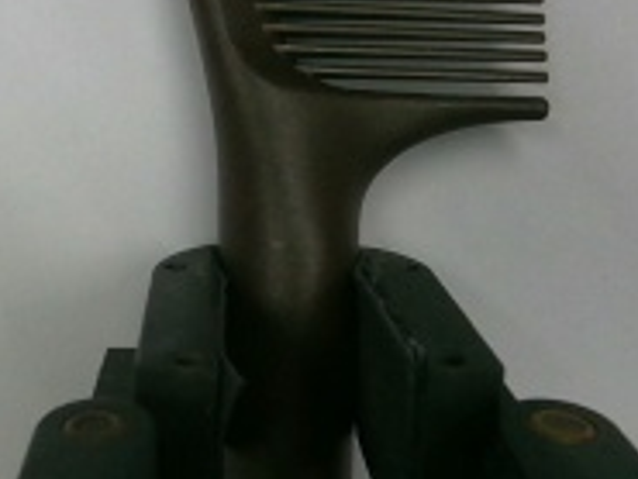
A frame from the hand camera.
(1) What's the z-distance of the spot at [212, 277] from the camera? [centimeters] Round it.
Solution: ~9 centimeters
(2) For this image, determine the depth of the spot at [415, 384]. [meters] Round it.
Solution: ~0.07 meters
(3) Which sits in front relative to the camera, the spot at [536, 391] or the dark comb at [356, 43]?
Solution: the dark comb at [356, 43]
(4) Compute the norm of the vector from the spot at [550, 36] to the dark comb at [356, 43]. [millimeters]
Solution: ~35 millimeters
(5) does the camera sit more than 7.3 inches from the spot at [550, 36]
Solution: nope
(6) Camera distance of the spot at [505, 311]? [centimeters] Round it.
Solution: ~12 centimeters
